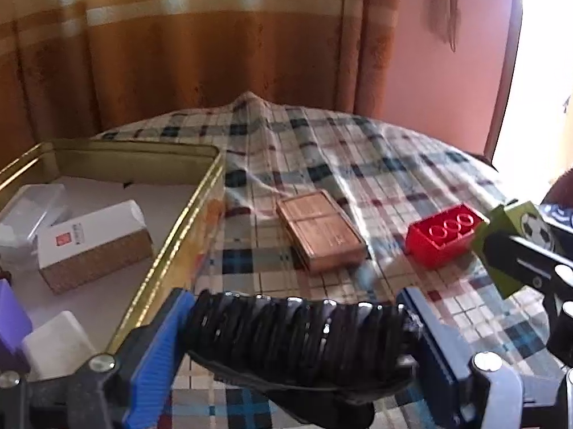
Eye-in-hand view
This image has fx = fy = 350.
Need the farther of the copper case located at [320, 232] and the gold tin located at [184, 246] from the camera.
The copper case is the farther one.
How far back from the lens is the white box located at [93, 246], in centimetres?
The white box located at [93, 246] sits about 18.5 cm away.
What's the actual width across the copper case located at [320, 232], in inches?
Best guess: 1.8 in.
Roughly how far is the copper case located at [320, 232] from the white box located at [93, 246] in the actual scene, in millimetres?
Somewhere around 148 mm.
